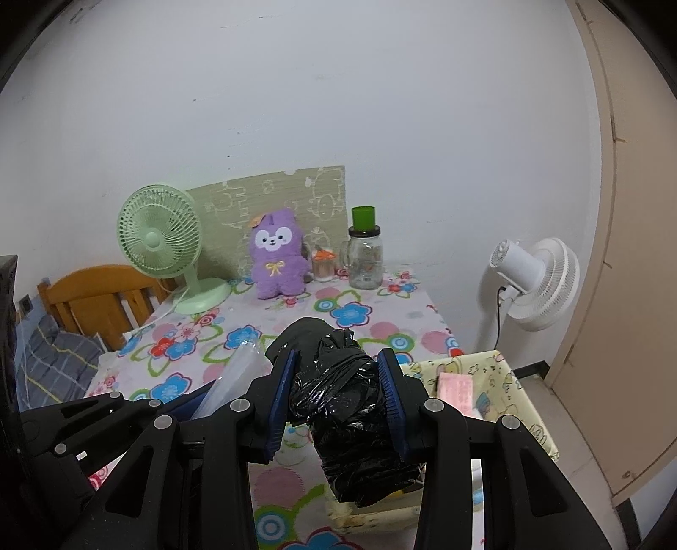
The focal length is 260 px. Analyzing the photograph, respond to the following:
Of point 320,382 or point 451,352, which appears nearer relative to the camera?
point 320,382

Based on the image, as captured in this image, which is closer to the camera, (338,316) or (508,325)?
(338,316)

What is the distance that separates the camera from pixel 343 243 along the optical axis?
2.317ft

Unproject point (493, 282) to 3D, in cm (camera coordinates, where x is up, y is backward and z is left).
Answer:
(2.7, -78.2, -54.2)

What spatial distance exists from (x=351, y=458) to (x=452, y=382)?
19.8 centimetres

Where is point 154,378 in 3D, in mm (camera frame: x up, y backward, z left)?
(-162, -373, 335)

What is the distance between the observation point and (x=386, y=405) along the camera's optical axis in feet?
0.292

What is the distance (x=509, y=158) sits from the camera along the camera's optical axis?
1.932 ft

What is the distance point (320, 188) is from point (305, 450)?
58.4 centimetres

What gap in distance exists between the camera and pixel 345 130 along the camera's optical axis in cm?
56.8

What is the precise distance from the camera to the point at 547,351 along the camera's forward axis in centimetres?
100.2

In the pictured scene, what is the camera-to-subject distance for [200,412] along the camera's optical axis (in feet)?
0.383

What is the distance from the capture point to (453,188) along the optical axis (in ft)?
2.101

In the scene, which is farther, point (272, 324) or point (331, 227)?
point (331, 227)

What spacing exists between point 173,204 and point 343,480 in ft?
1.764

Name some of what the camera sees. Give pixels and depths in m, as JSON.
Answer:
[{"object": "yellow bin", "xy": [504, 381], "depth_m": 0.225}]

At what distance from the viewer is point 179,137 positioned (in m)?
0.530

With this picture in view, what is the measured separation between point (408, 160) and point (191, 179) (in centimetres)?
59.2
